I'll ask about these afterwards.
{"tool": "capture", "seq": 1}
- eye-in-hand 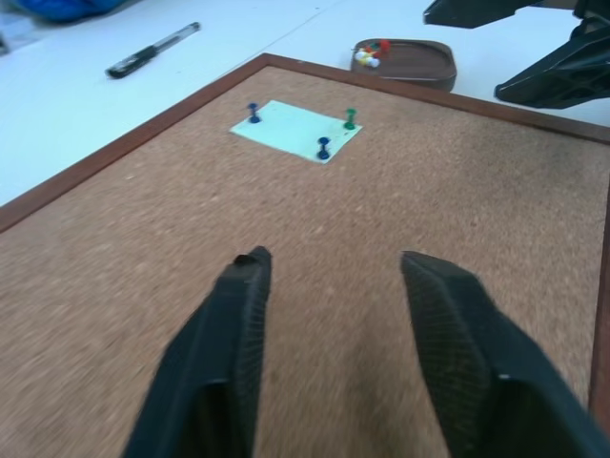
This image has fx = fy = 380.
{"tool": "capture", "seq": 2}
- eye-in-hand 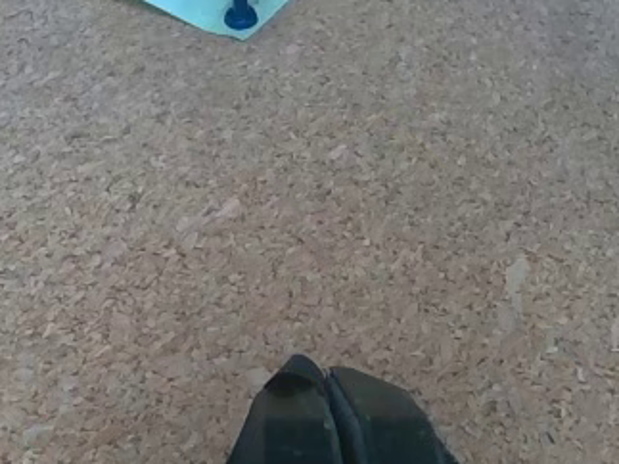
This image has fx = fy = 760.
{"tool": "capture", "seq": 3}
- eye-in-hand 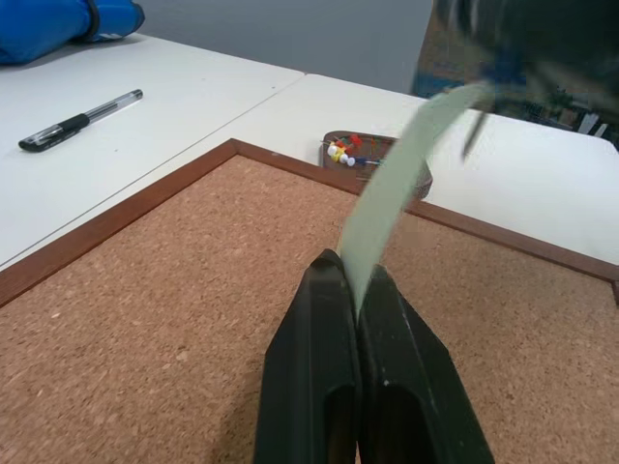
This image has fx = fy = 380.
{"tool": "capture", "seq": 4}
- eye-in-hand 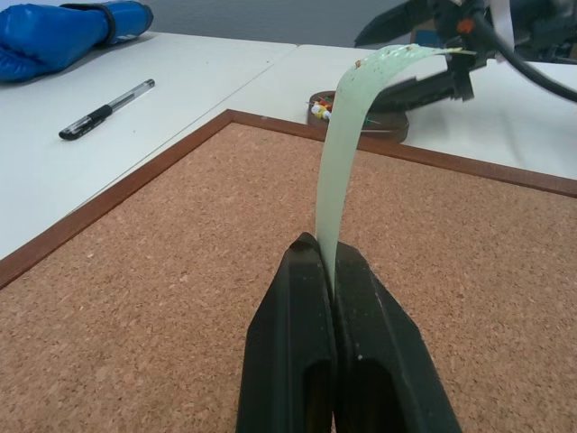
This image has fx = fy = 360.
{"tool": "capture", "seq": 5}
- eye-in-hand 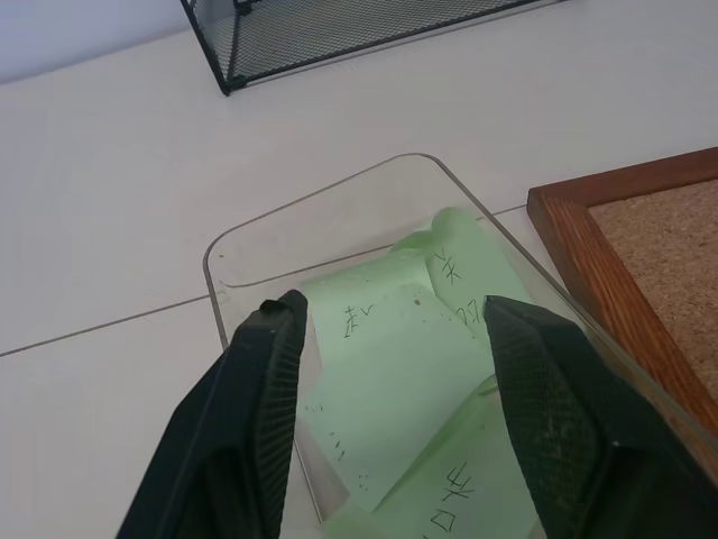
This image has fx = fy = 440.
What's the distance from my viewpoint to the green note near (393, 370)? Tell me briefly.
Approximately 17.5 cm.
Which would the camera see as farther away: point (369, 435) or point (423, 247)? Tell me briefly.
The farther one is point (423, 247).
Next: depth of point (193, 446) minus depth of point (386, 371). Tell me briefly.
Close to -11.4 cm.
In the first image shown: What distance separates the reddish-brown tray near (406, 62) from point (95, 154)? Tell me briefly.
Roughly 25.6 cm.
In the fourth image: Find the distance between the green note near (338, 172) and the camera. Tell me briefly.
7.8 cm.
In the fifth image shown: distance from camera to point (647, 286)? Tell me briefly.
Around 17.4 cm.
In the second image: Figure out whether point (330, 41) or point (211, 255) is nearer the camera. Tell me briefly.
Should be point (211, 255).
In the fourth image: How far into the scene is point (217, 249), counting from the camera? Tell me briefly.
Its depth is about 19.3 cm.
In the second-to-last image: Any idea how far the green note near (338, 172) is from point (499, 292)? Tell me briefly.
Roughly 13.2 cm.
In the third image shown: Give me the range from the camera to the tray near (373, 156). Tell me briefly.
Maybe 32.2 cm.
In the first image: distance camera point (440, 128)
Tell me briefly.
That's 24.7 cm.
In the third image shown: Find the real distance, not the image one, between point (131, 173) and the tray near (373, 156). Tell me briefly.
Around 19.1 cm, point to point.
